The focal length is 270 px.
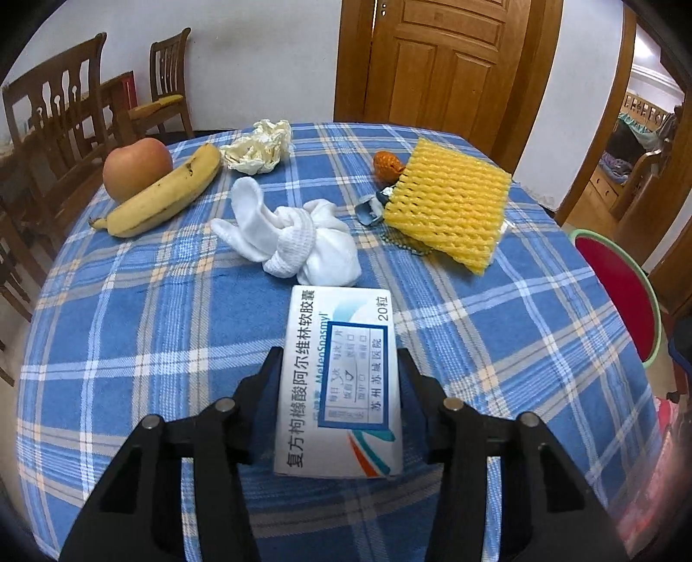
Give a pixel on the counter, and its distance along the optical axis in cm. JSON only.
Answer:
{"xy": [143, 320], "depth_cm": 12.8}

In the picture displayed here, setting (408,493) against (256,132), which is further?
(256,132)

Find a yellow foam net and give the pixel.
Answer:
[450,205]

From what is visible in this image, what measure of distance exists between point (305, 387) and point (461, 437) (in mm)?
62

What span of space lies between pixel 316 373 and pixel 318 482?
5.0 centimetres

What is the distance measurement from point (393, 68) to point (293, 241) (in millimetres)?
1516

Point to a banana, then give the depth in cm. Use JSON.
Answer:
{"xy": [166, 192], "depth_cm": 16.5}

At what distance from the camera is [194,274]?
0.152 metres

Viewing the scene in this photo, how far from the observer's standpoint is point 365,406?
9.6 cm

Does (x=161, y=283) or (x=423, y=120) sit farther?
(x=423, y=120)

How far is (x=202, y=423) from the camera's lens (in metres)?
0.064

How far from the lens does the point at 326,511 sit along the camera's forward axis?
0.082 metres

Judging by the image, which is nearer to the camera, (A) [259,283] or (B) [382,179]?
(A) [259,283]

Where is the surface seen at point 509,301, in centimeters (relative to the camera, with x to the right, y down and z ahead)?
(11.5, 1.1, 15.8)

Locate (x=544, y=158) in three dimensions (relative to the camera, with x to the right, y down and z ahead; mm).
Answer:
(1008, -637, 926)

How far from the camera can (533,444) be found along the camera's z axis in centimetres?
5.1

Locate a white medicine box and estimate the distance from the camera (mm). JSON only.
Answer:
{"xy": [341, 381], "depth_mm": 102}

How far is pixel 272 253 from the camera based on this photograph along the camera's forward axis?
0.136 m

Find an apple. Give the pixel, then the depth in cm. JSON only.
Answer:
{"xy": [136, 166], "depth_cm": 16.3}

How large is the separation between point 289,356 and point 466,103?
154.9 cm

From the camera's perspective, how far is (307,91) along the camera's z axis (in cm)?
110.7

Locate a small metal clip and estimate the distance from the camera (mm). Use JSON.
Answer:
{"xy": [370, 210], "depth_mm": 189}

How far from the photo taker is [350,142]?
0.291 m
